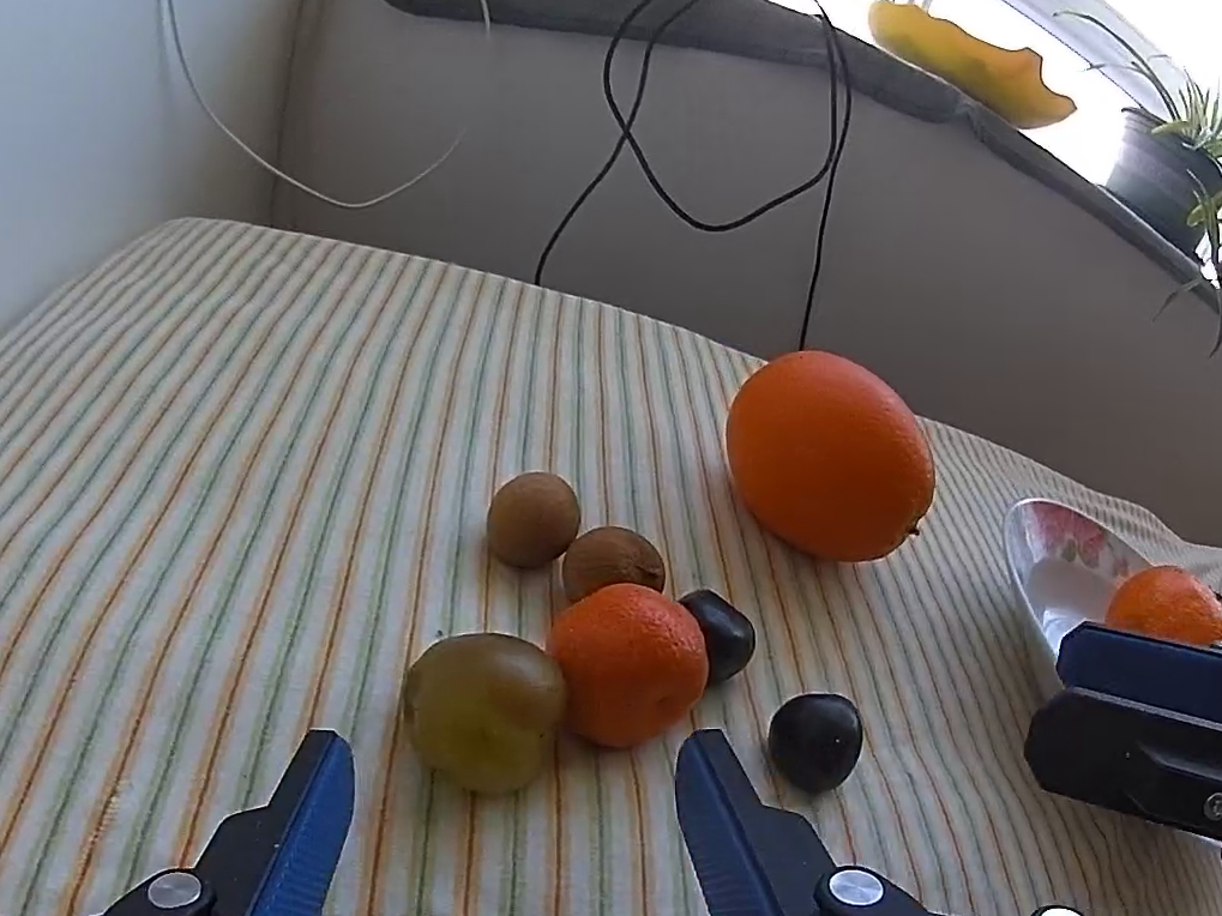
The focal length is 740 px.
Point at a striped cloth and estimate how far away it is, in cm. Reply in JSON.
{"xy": [180, 530], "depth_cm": 17.9}
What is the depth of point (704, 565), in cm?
22.1
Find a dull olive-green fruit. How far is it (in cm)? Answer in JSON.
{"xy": [480, 698], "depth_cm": 13.7}
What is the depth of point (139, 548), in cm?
17.1
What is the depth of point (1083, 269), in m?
0.444
